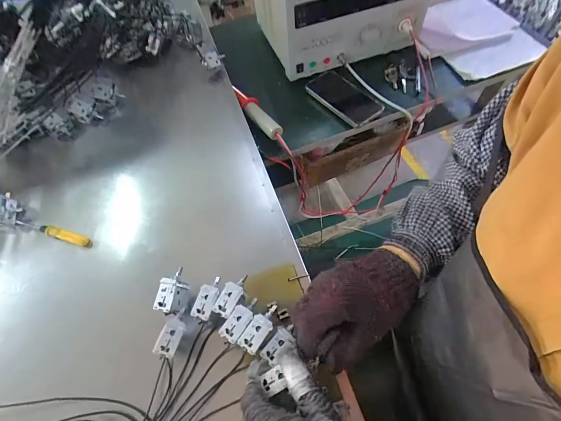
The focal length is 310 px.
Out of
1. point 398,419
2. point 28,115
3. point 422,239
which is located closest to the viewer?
point 422,239

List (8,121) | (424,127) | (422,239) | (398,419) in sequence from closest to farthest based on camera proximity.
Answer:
1. (422,239)
2. (398,419)
3. (8,121)
4. (424,127)

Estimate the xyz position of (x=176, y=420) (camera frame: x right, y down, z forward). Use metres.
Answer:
(-0.120, 0.242, 0.363)

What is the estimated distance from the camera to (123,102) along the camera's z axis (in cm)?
64.4

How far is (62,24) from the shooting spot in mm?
688

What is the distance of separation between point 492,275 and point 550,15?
2.40 m

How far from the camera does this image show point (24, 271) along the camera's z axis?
52.7 centimetres

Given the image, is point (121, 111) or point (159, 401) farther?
point (121, 111)

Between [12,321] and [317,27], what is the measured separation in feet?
2.44

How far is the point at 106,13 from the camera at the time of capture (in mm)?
542

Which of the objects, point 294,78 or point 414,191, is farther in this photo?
point 294,78

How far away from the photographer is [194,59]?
0.65 meters

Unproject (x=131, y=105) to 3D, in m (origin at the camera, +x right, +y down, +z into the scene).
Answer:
(-0.308, -0.217, 0.653)

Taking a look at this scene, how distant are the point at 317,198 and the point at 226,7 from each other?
4.150 ft

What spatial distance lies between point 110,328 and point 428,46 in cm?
87.7

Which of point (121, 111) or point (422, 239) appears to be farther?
point (121, 111)

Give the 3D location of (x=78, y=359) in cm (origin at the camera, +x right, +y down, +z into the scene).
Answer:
(-35.2, 26.1, 55.0)

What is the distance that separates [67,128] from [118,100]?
109 mm

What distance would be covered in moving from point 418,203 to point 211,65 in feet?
1.67

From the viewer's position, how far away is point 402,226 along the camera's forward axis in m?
0.37

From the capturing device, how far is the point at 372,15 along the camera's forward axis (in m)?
0.63

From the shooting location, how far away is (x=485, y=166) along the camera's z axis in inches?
13.62

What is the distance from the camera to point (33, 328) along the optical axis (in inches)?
20.72
